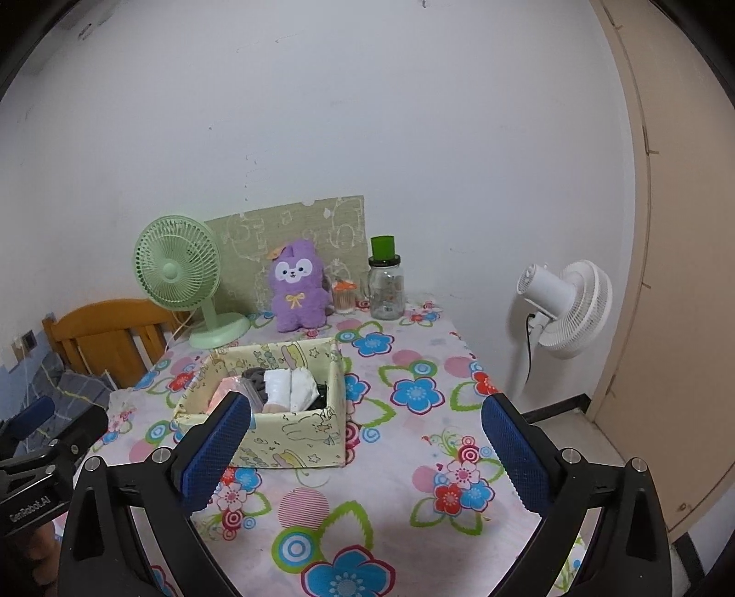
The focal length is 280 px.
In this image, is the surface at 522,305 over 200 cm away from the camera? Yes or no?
No
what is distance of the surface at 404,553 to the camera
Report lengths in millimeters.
195 mm
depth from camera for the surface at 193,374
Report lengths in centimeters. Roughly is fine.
50 cm
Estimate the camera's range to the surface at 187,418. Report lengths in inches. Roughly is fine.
10 in
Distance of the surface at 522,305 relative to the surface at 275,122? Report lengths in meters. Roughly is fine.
0.91 m
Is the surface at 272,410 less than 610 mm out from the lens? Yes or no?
Yes
